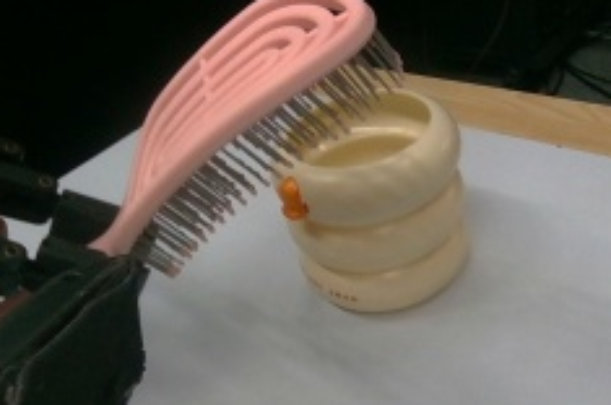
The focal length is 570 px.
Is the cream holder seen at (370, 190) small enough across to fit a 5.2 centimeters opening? nope
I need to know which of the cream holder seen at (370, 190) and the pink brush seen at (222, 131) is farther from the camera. the cream holder
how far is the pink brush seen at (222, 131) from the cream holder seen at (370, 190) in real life 11.4 centimeters
